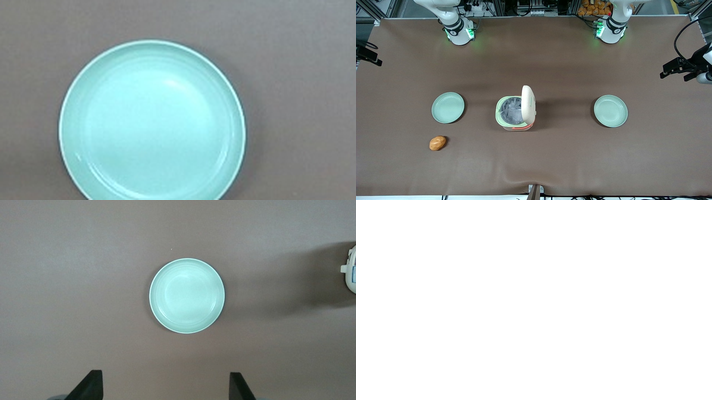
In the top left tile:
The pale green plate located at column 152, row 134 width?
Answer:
Close to 0.197 m.
